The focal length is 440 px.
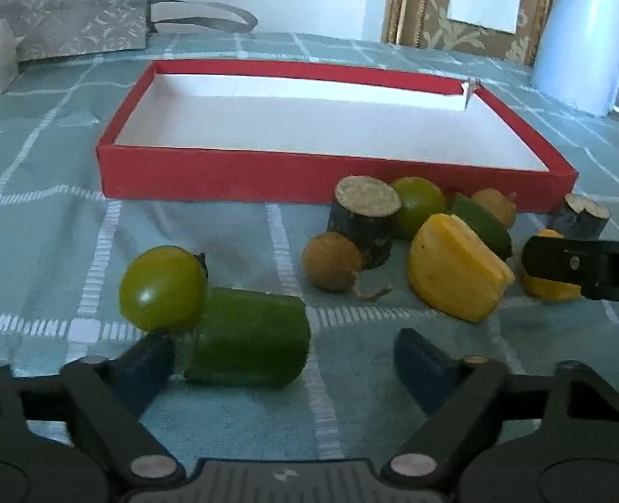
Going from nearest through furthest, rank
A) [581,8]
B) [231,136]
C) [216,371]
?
[216,371] → [231,136] → [581,8]

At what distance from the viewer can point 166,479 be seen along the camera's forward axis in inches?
2.28

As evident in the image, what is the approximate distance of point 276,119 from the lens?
1.147 ft

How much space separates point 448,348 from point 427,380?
6.9 centimetres

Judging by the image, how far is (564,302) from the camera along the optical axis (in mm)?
212

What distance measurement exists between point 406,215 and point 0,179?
259 mm

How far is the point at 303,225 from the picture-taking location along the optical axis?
0.243 metres

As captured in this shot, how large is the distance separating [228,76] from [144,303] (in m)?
0.293

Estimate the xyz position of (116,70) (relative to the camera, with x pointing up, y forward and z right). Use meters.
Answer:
(0.199, 0.428, -0.212)

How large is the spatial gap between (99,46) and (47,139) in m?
0.244

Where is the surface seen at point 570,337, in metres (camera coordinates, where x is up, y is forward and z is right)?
(-0.044, 0.192, 0.131)

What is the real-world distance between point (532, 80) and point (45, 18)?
72.9 cm

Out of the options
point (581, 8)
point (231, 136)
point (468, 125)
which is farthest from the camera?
point (581, 8)

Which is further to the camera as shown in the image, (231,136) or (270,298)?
(231,136)

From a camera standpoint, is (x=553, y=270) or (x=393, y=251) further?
(x=393, y=251)

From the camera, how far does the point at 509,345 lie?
18.5 centimetres

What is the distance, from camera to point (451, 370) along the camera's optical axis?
107mm

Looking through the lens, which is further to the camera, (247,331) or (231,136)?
(231,136)

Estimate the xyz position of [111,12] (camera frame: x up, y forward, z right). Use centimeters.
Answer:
(29.5, 45.3, -24.3)

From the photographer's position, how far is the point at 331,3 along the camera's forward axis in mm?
785

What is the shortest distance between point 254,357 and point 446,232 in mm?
103

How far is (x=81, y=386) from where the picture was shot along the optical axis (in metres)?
0.082

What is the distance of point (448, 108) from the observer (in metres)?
0.423
